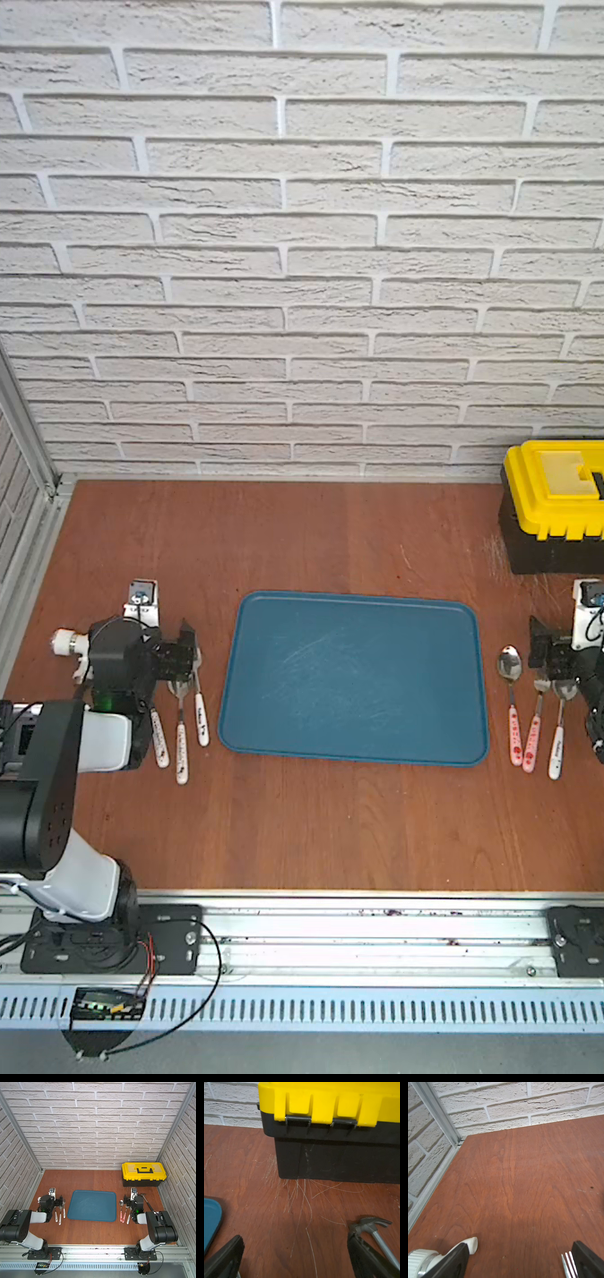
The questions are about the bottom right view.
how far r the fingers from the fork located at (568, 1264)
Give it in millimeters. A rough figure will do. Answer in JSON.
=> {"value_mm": 79}
